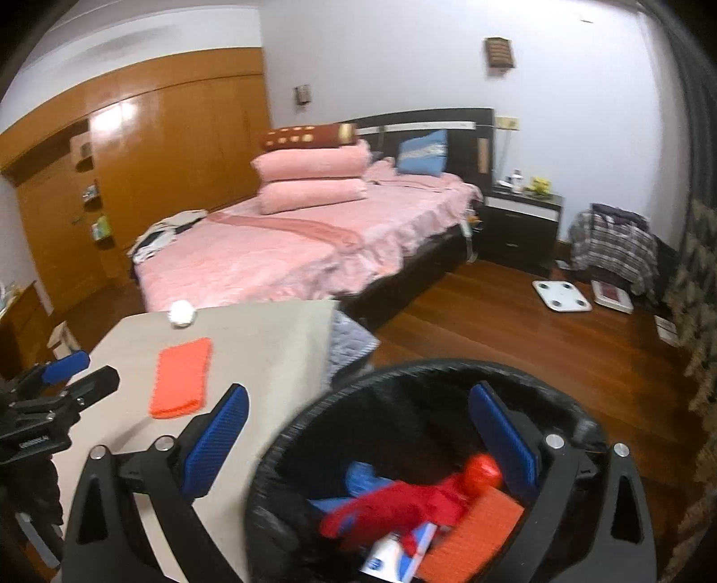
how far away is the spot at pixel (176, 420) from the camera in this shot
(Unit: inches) That's 11.2in.
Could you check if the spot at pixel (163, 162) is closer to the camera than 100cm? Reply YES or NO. NO
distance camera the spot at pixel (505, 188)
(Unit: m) 1.473m or so.
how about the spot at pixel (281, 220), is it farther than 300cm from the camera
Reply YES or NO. NO
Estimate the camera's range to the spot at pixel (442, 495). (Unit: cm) Somewhere near 24.5cm.
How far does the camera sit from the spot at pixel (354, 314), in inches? The spot at pixel (354, 314) sits about 40.9in away.
